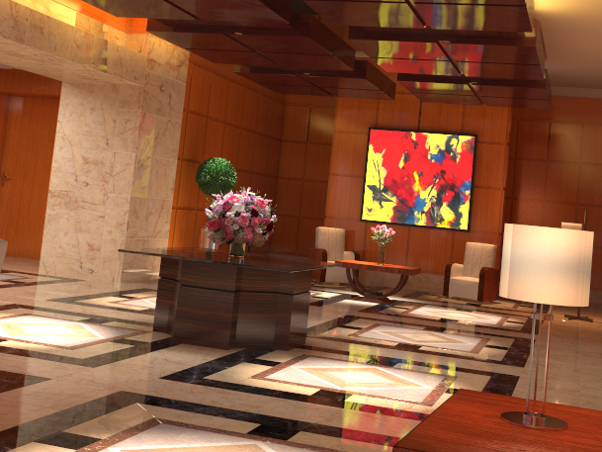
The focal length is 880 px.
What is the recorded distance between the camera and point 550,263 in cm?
320

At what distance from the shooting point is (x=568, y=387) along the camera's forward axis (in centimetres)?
736

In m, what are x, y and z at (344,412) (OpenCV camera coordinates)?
(0.28, 1.17, 5.67)

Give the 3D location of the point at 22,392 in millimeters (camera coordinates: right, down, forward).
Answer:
(-1663, 982, 5437)

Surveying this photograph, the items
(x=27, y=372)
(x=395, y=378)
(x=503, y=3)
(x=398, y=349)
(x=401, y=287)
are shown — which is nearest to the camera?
(x=27, y=372)

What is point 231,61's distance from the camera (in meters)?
12.7

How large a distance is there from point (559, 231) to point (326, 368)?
4199mm

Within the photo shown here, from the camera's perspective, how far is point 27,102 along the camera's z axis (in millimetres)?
14770

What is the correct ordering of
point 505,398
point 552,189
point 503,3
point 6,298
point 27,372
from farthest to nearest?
point 552,189
point 6,298
point 503,3
point 27,372
point 505,398

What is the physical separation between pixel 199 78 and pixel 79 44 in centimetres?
417

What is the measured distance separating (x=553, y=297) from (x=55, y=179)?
1046cm

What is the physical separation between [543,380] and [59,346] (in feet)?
13.1

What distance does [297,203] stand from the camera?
61.6 ft

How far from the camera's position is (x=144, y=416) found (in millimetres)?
5118

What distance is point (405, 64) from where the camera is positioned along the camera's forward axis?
37.5ft

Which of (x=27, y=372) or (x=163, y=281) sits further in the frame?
(x=163, y=281)

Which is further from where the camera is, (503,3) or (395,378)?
(503,3)

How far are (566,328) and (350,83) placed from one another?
4.90m

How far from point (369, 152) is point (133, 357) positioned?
975cm

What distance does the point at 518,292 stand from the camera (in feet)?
10.7

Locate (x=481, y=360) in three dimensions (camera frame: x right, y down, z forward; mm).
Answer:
(1705, 1257, 8361)

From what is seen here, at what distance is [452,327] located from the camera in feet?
35.2

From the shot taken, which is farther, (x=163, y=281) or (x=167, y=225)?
(x=167, y=225)
